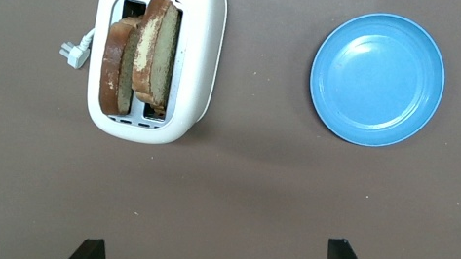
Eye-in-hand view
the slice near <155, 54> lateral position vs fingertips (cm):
left 7.3
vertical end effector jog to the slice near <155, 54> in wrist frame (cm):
up 9.3
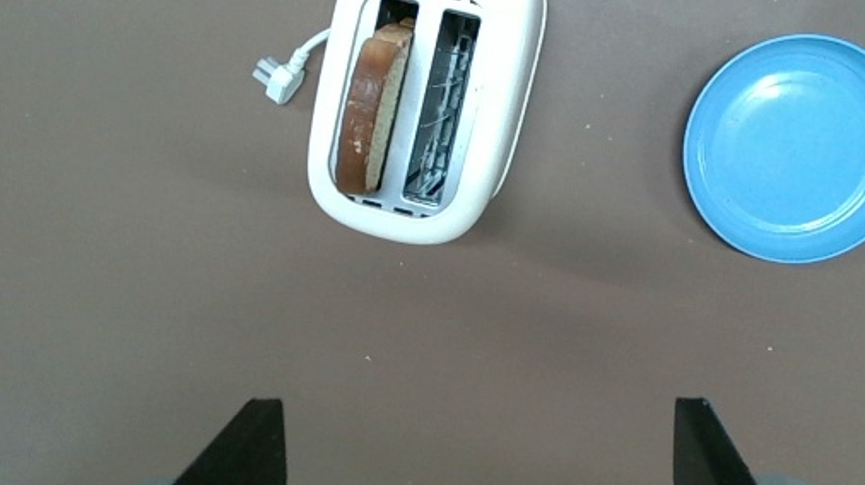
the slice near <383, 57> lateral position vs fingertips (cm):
left 7.2
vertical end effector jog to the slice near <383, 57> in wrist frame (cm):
up 10.4
